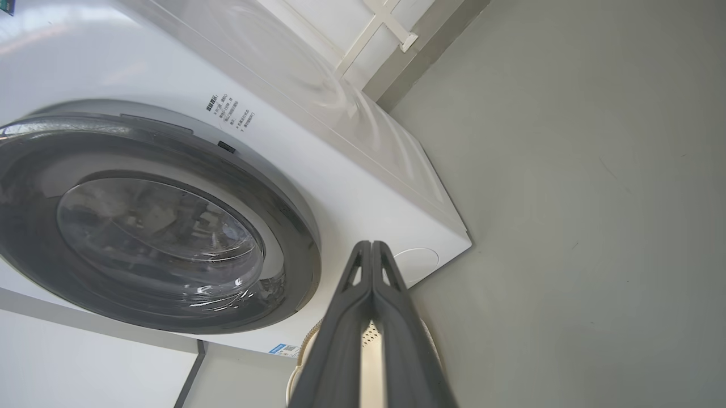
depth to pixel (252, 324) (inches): 20
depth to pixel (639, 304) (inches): 12
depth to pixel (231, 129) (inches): 12
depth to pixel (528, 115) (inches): 21
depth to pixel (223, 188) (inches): 12
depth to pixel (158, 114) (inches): 11
